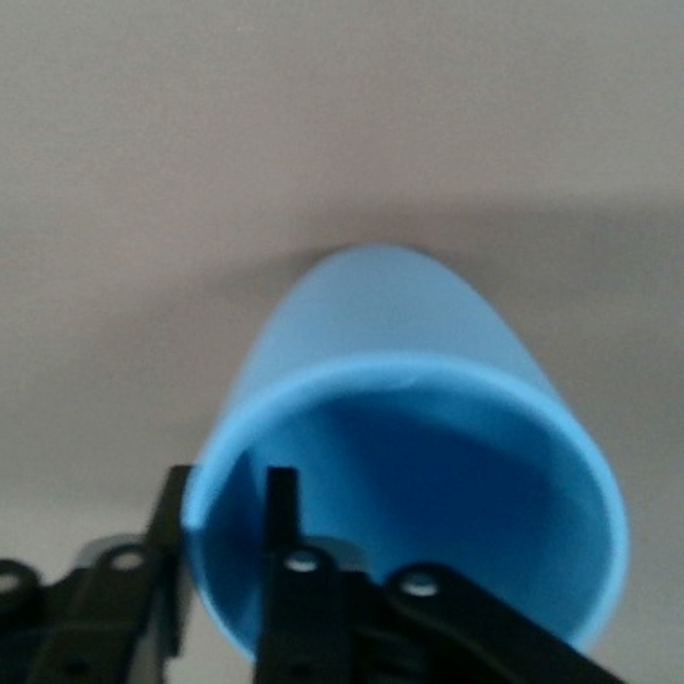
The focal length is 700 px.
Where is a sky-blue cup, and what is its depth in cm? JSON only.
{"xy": [441, 461], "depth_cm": 20.6}
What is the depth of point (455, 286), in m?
0.194
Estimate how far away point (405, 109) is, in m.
0.204
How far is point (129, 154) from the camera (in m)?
0.209
